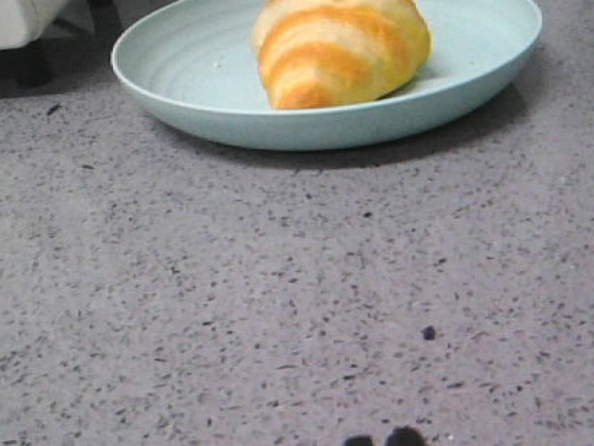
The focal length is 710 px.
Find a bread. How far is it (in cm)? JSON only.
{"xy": [341, 39], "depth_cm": 30.5}
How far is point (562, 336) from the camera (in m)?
0.198
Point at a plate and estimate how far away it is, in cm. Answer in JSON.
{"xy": [183, 61], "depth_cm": 37.5}
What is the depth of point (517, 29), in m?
0.355
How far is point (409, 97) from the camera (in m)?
0.270
